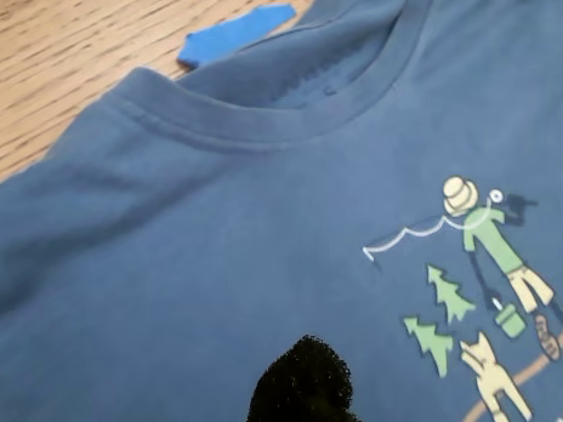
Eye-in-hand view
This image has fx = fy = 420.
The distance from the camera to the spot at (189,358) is 16.8 centimetres.
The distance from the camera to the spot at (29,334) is 15.4 centimetres.
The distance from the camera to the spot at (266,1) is 21.8 centimetres.
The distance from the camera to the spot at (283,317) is 18.0 centimetres.
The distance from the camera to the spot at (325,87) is 21.4 centimetres.
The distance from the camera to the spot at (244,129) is 19.4 centimetres.
